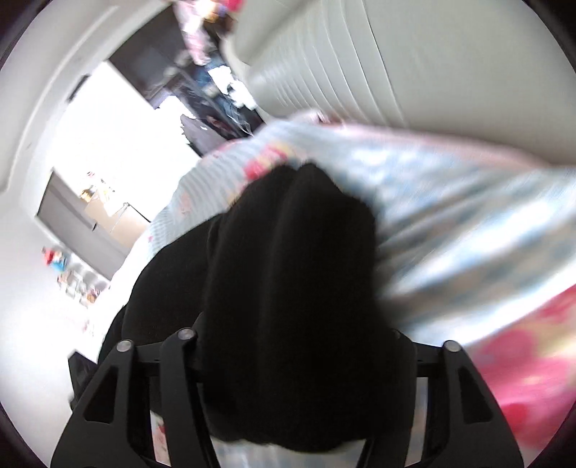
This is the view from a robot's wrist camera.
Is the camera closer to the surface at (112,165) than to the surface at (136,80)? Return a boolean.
False
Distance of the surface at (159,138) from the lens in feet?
~4.8 feet
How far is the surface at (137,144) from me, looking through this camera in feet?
~4.6 feet
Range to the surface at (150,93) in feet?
~4.1 feet
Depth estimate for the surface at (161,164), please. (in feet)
~5.2 feet
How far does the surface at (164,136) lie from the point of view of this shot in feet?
~4.8 feet
